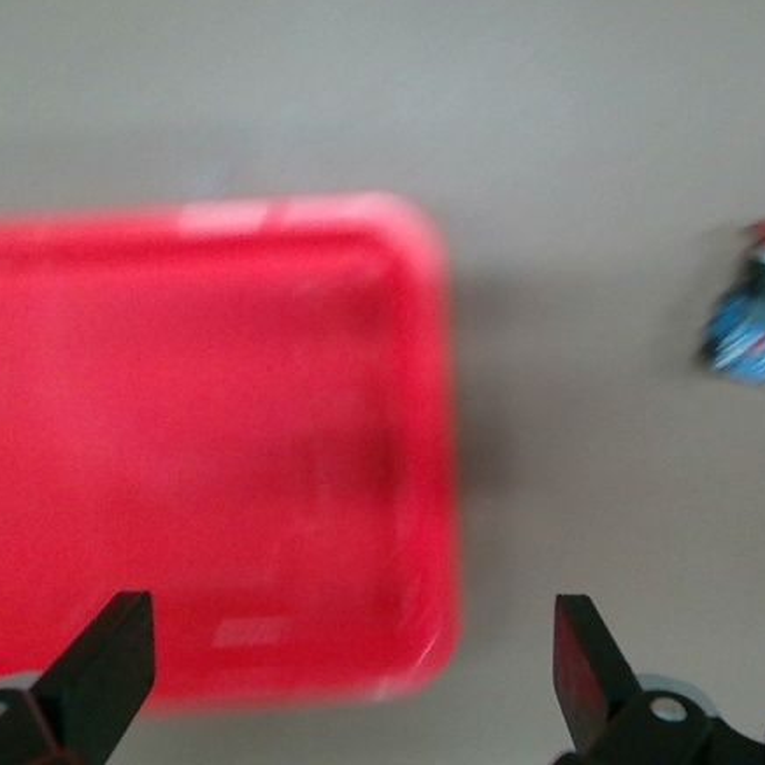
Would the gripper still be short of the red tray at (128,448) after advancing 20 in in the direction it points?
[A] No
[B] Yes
[A] No
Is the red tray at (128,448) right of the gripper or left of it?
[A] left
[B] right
[A] left
